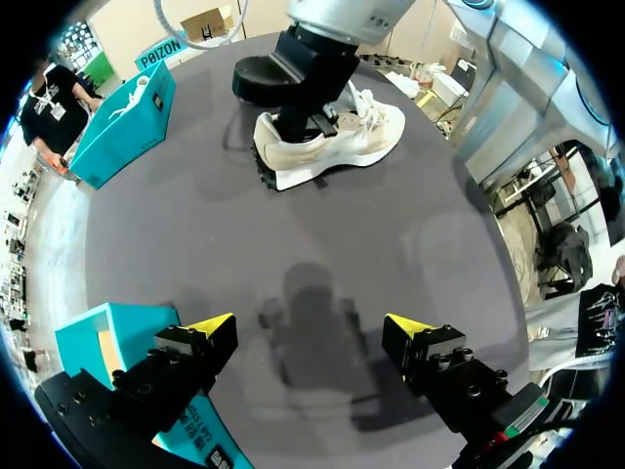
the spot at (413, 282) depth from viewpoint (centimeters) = 28.4
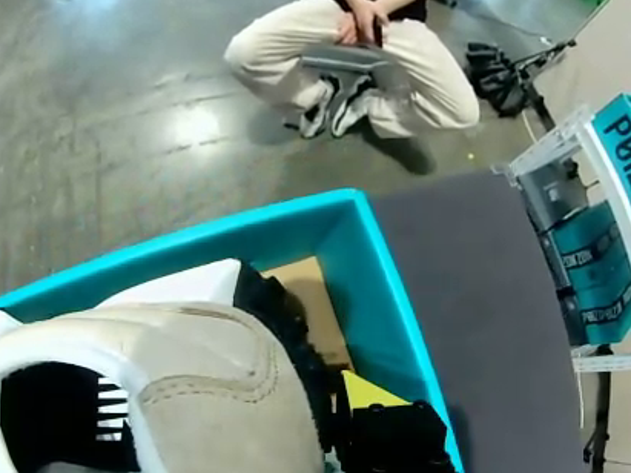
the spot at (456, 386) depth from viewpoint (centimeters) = 31.1
